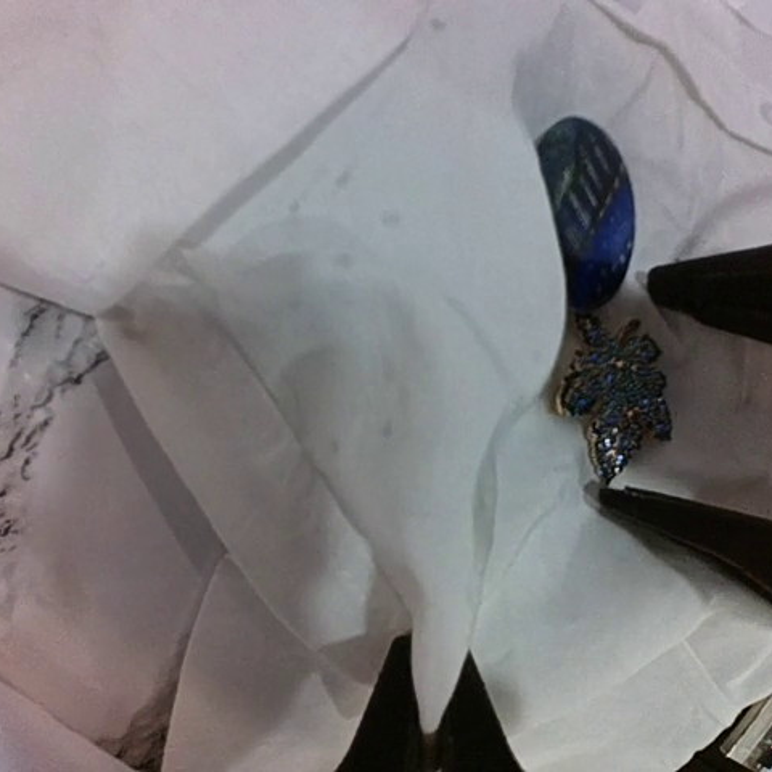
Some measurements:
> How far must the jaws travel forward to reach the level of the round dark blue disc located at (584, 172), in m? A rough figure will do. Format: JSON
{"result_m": 0.06}
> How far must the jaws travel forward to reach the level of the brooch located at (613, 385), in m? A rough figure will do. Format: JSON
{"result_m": 0.05}
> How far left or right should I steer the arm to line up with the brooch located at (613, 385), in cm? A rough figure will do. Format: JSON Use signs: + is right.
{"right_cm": 4}
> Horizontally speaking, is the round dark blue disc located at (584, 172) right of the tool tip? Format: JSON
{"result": true}
